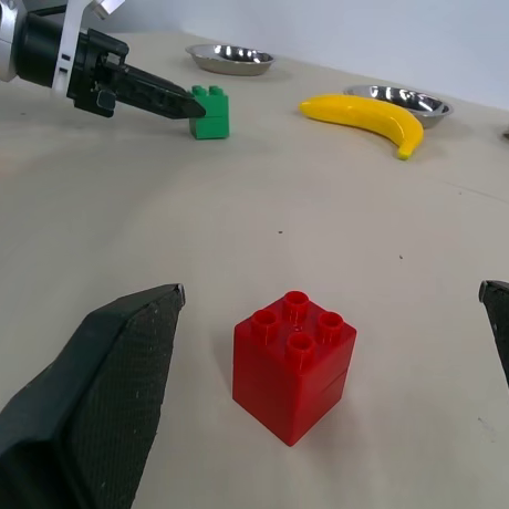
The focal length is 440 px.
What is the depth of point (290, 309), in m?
0.156
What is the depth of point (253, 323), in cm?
14.7
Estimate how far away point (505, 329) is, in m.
0.093
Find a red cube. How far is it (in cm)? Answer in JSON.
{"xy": [293, 348], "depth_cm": 13.7}
